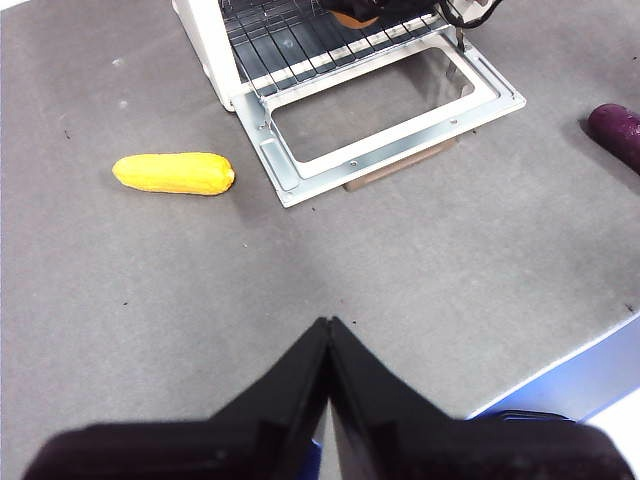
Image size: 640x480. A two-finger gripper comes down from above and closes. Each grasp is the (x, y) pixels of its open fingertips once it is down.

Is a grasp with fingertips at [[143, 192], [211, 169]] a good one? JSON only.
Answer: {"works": false, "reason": "too_narrow"}

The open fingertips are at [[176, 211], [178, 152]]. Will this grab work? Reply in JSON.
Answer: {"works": true}

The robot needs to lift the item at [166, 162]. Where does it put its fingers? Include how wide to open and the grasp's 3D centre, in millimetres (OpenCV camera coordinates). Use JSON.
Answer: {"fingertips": [[195, 211], [212, 151]], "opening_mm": 80, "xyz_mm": [-140, -68, 516]}

